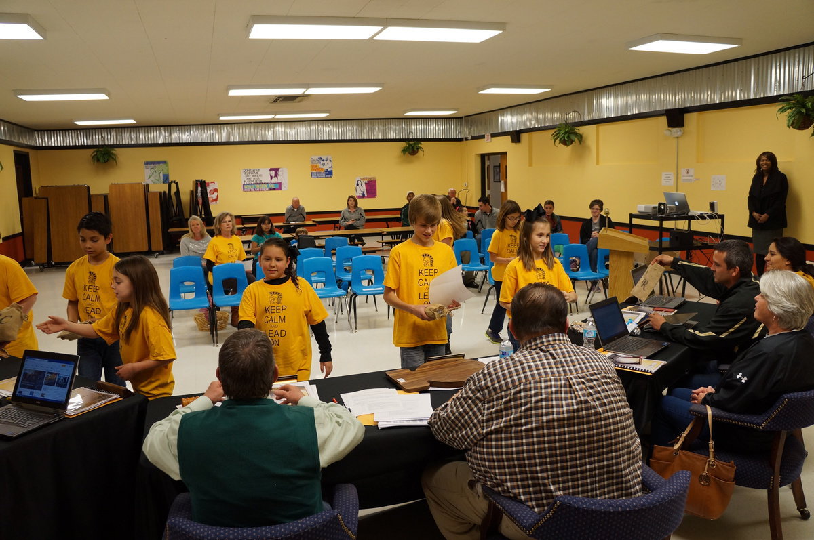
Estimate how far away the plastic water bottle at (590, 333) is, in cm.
375.8
